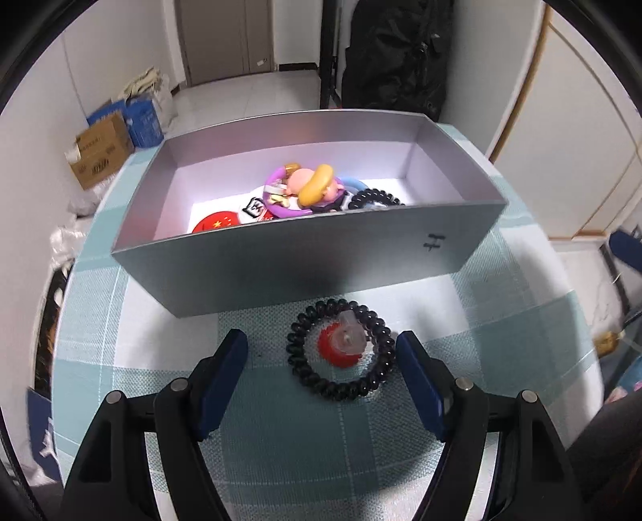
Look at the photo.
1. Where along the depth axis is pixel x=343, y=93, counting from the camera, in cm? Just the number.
47.8
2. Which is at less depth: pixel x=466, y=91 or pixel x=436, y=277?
pixel x=436, y=277
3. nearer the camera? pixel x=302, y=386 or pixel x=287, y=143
pixel x=302, y=386
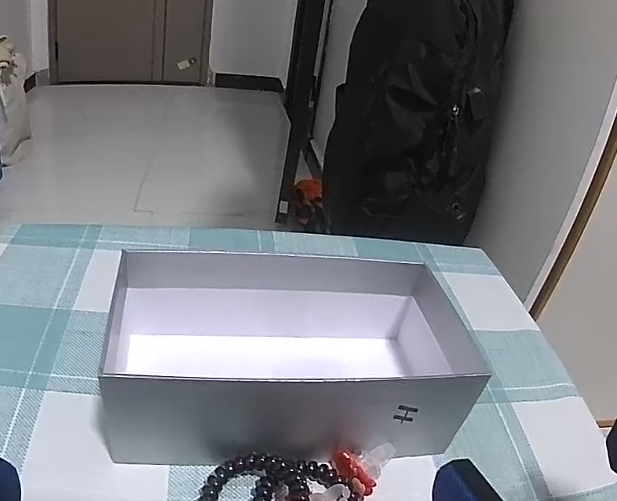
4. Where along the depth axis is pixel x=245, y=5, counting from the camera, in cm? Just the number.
221.6
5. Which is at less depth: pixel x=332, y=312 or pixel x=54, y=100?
pixel x=332, y=312
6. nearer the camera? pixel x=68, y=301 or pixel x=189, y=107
pixel x=68, y=301
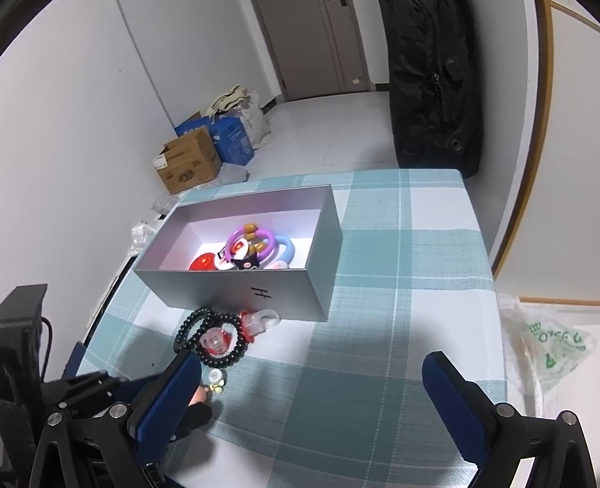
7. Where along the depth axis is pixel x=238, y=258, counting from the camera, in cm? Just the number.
26.3
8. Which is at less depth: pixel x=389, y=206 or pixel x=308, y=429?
pixel x=308, y=429
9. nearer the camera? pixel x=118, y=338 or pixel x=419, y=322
pixel x=419, y=322
